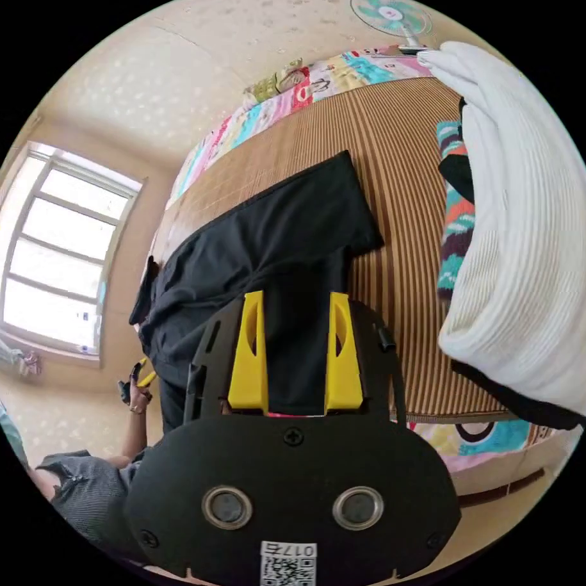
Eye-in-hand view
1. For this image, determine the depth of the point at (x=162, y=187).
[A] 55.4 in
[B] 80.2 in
A
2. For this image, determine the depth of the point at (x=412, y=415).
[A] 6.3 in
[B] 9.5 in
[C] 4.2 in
A
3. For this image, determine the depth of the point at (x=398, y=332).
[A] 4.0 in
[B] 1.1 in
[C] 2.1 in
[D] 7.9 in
D
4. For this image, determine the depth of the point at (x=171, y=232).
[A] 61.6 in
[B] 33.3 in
B
